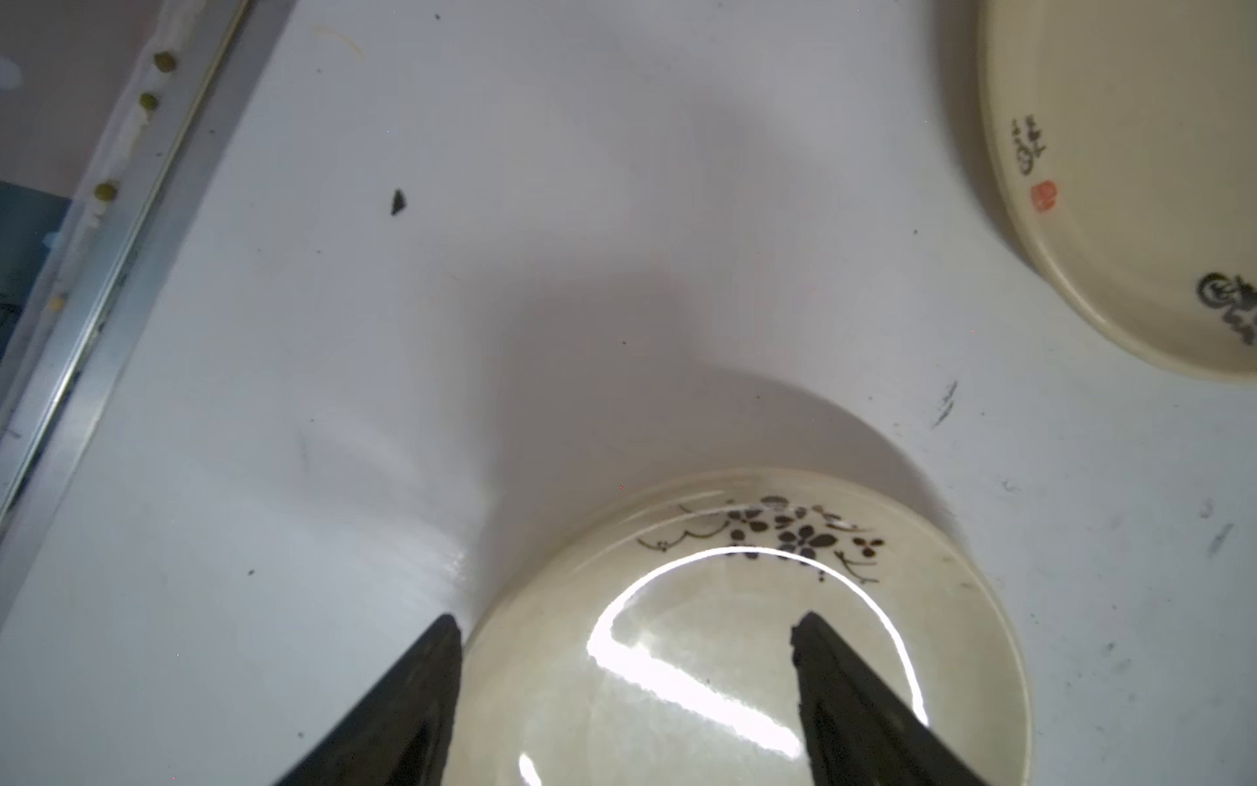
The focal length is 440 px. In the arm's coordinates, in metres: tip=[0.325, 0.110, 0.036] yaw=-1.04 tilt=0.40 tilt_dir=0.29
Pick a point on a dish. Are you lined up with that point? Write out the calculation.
Dish: pixel (630, 678)
Going straight down, the gripper lands at: (618, 581)
Gap right in the picture: about 0.004 m
Gap up in the picture: about -0.028 m
Picture right, in the arm's axes = (cos(yaw), sin(yaw)) = (cos(-1.04), sin(-1.04)) = (0.506, -0.862)
Picture up, in the arm's axes = (-sin(yaw), cos(yaw)) = (0.862, 0.506)
Move = gap right * picture right + gap up * picture up = 0.004 * (0.506, -0.862) + (-0.028) * (0.862, 0.506) = (-0.022, -0.018) m
Target = tip + move = (0.325, 0.110) + (-0.022, -0.018) = (0.303, 0.092) m
Length of the move = sqrt((-0.022)^2 + (-0.018)^2) = 0.028 m
Lined up (within 0.02 m)? 0.028 >= 0.02, so no
